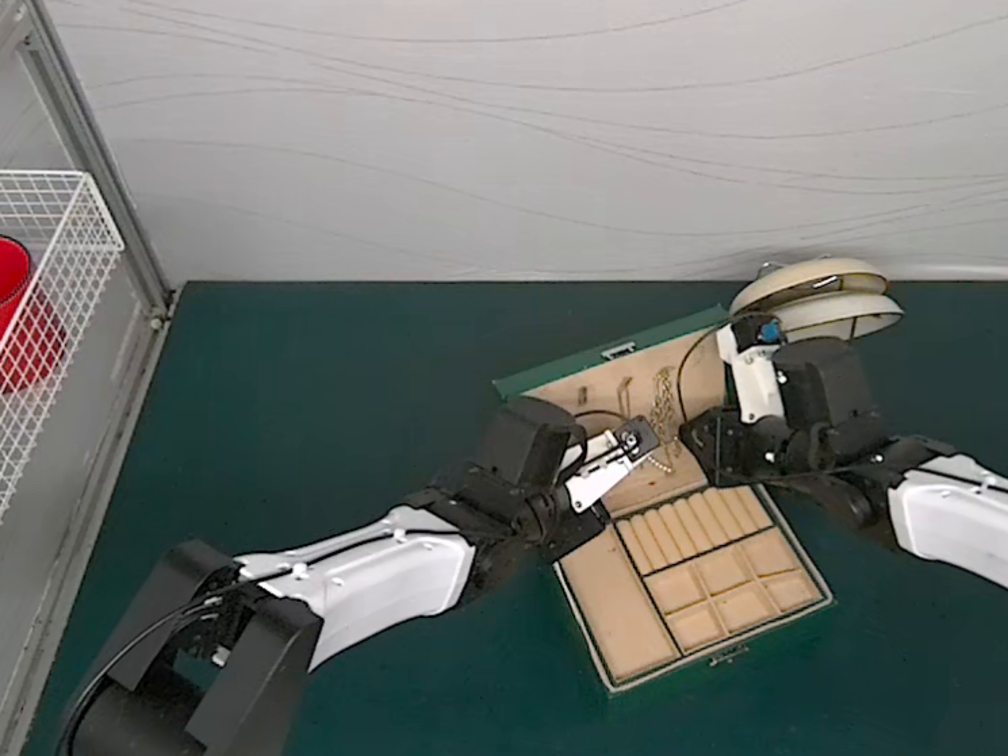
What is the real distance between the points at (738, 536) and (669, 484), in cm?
8.6
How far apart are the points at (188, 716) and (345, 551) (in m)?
0.134
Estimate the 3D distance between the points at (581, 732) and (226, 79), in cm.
74.7
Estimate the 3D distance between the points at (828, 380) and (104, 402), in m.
0.881
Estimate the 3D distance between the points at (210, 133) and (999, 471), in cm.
88.1
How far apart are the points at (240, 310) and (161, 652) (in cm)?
79.9
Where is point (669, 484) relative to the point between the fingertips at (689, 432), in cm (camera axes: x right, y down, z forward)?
-1.5, 5.5, 4.9
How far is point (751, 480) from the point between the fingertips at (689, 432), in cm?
10.3
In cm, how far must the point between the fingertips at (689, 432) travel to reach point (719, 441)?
11.2
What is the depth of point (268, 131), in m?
1.090
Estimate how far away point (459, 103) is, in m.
1.076
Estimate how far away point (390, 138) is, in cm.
109.3
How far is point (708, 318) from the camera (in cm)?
92.2
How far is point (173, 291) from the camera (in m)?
1.253
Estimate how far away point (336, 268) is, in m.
1.226
